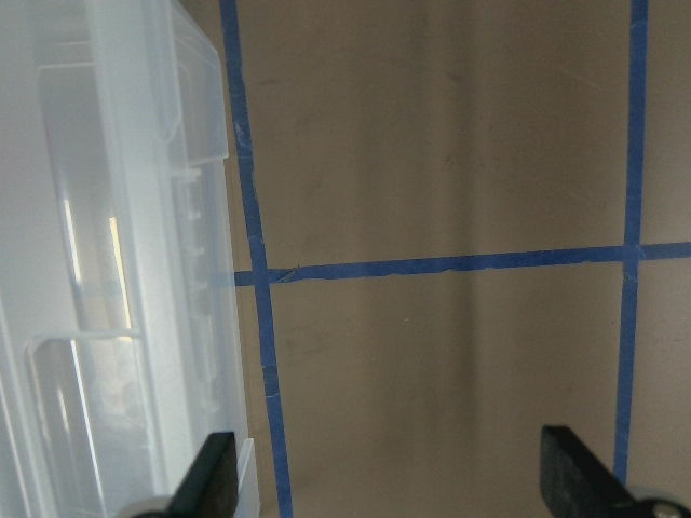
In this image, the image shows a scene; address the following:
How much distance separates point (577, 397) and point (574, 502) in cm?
24.2

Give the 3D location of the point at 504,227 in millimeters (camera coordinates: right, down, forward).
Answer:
(99, -20, 318)

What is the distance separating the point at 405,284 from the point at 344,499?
0.17 metres

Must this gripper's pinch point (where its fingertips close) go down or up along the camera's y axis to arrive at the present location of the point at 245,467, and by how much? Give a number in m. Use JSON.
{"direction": "down", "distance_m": 0.086}

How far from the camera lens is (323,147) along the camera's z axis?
0.31 m

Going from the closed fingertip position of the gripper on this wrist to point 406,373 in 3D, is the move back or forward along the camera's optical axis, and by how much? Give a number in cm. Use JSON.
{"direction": "forward", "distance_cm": 18.1}

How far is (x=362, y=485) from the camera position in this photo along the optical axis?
0.36 meters

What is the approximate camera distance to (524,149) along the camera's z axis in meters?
0.31

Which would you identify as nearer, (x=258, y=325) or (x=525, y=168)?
(x=525, y=168)

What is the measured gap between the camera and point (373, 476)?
0.36m

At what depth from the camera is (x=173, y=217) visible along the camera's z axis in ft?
0.56

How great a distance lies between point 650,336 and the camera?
12.99 inches

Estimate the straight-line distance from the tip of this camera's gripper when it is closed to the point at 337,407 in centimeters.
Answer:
19.4

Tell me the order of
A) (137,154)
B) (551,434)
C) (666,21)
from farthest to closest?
1. (666,21)
2. (137,154)
3. (551,434)

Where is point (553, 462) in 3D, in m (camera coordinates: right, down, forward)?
(0.055, 0.055, 0.135)

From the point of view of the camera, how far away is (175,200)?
17.0cm

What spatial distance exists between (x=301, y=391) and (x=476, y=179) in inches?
7.19

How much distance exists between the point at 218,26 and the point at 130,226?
0.18 meters

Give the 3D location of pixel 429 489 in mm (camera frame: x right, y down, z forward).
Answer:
(58, 165, 359)

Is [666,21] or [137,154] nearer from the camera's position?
[137,154]

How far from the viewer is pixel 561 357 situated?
1.099 ft

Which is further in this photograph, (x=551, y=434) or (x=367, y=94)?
(x=367, y=94)

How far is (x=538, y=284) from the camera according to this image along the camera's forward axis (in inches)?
12.79

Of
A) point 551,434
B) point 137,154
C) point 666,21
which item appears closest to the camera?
point 551,434

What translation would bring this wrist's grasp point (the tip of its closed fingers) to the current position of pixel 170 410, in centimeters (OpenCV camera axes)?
(-7.7, -0.2, 2.3)

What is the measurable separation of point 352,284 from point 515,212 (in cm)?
11.3

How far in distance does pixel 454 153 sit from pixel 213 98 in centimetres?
15.0
